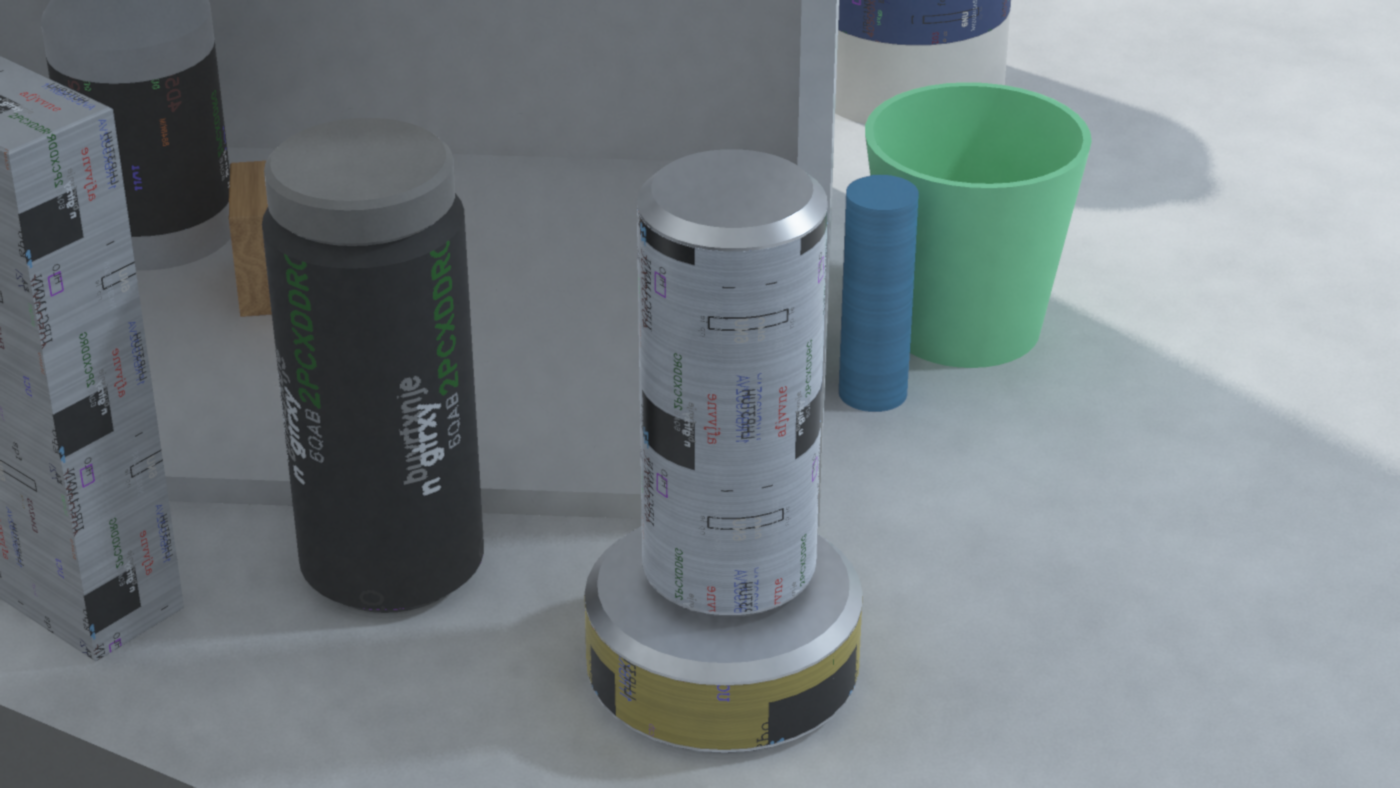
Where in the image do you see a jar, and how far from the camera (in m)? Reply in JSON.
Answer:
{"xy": [375, 361], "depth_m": 0.750}

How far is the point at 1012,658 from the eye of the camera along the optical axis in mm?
792

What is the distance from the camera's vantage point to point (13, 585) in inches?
31.67

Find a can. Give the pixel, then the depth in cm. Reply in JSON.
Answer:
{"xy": [730, 379], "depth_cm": 70.1}

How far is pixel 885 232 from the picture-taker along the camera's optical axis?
2.840 ft

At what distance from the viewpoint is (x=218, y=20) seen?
3.350 ft

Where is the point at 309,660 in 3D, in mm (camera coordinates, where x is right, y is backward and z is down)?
(-123, -791, 84)

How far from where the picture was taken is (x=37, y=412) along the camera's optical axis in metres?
0.743

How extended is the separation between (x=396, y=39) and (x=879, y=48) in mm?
206

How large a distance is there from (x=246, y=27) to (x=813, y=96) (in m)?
0.346

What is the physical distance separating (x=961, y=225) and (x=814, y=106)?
14.1 centimetres

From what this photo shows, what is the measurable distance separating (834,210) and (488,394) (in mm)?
200

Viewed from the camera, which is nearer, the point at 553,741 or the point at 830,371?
the point at 553,741

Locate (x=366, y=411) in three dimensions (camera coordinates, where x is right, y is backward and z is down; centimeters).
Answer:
(-10.1, -76.0, 0.5)

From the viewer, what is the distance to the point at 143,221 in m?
0.957

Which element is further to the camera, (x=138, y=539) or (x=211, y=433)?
(x=211, y=433)

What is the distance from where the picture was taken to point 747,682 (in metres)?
0.735

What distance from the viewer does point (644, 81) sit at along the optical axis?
3.360 feet

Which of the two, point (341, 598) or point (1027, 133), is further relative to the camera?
point (1027, 133)
